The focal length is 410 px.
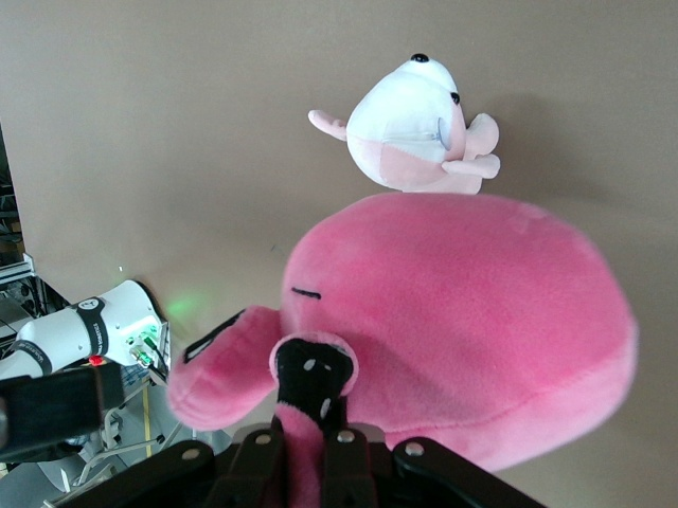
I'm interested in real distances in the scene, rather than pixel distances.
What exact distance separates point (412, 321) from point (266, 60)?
1.795 feet

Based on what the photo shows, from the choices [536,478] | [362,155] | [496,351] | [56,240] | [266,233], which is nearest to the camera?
[496,351]

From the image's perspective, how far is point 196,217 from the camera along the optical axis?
0.78 metres

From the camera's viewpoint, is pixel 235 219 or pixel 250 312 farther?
pixel 235 219

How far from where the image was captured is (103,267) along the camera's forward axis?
3.504 feet

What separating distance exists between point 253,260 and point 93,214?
563mm

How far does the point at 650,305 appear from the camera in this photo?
405mm

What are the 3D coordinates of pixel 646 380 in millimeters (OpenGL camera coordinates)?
(320, -131, -425)

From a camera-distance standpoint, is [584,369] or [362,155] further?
[362,155]

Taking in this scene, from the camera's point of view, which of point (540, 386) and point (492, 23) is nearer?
point (540, 386)

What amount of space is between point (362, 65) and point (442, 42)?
10.3 centimetres

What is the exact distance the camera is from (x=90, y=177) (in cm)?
97.2

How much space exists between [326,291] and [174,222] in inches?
29.26

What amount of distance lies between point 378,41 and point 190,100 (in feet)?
1.22

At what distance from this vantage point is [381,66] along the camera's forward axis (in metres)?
0.49

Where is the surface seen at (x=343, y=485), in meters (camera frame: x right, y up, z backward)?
(0.000, -0.050, -0.089)

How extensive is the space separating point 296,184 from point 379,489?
54.6cm

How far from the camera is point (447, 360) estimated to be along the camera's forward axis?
150 mm

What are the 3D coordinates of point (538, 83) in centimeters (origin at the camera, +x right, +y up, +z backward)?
(19.7, 17.3, -40.7)

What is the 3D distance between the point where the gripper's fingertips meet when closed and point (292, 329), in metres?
0.03

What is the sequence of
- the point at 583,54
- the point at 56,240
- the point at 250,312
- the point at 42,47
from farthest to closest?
the point at 56,240
the point at 42,47
the point at 583,54
the point at 250,312

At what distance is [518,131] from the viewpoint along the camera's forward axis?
1.410 feet

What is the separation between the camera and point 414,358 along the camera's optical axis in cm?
15.2

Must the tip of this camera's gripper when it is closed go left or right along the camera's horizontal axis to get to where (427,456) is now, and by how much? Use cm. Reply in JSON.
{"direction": "right", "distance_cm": 3.3}

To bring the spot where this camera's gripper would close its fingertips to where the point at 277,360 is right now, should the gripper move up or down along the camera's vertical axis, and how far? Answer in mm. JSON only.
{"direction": "up", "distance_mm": 24}

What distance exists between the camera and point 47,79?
37.93 inches

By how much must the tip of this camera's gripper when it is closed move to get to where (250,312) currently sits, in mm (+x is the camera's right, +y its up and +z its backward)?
(-29, 35, -13)
